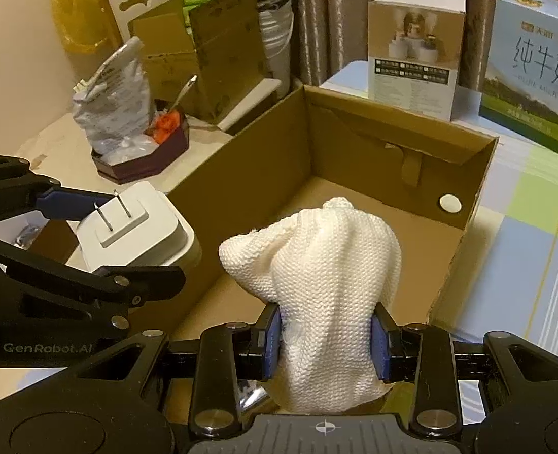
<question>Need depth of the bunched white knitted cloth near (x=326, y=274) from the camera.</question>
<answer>Close to 12.1 cm.</answer>
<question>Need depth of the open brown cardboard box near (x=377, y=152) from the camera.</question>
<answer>Close to 38.6 cm.</answer>
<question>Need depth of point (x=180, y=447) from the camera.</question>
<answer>Close to 5.4 cm.</answer>
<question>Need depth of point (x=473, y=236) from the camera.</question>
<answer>Close to 38.3 cm.</answer>
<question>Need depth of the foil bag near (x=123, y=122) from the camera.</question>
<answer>Close to 103.7 cm.</answer>
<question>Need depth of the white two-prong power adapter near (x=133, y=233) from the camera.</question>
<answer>Close to 19.2 cm.</answer>
